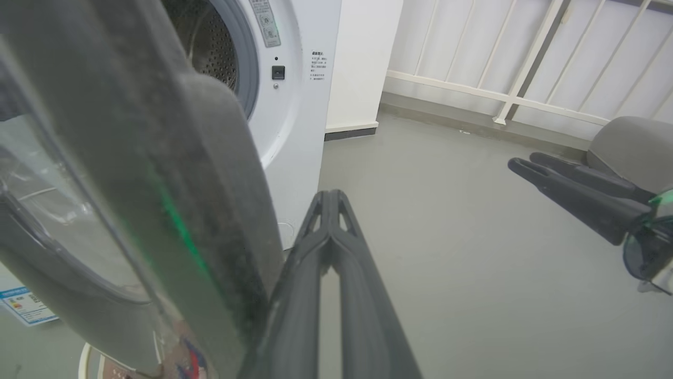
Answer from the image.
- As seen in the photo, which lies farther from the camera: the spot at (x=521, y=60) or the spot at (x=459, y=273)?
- I think the spot at (x=521, y=60).
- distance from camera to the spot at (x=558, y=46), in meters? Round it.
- It's about 1.4m away.
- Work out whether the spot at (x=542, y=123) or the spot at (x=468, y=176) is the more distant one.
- That's the spot at (x=542, y=123).
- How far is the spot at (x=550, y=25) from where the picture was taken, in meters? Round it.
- It's 1.4m away.
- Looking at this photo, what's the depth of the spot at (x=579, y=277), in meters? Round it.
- I'd say 0.8m.
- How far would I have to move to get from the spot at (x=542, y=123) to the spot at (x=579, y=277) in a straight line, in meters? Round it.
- About 1.3m, straight-line.
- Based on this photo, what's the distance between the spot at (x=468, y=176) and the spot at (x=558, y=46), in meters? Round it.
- 1.0m
